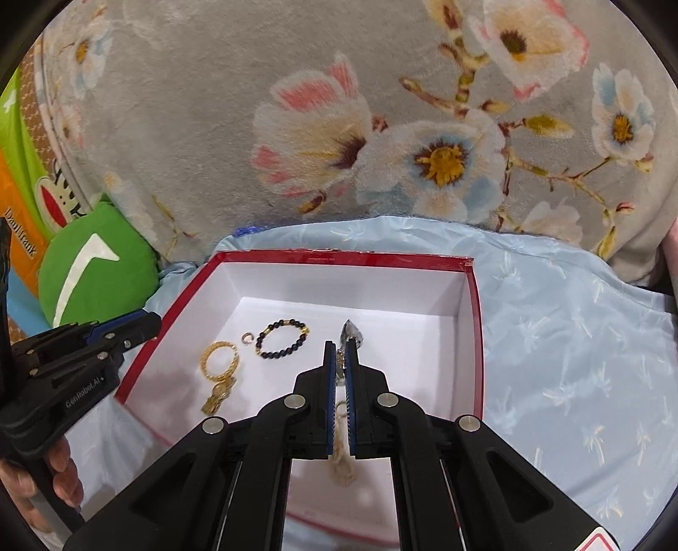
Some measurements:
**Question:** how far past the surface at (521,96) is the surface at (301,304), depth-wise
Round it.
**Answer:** Around 17 cm, I think.

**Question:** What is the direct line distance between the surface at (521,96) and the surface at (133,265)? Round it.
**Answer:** Close to 72 cm.

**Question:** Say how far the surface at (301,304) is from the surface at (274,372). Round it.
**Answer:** Approximately 11 cm.

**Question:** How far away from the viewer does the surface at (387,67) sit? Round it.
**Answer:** Depth: 21 cm.

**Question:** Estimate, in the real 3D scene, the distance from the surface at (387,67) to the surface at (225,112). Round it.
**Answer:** About 21 cm apart.

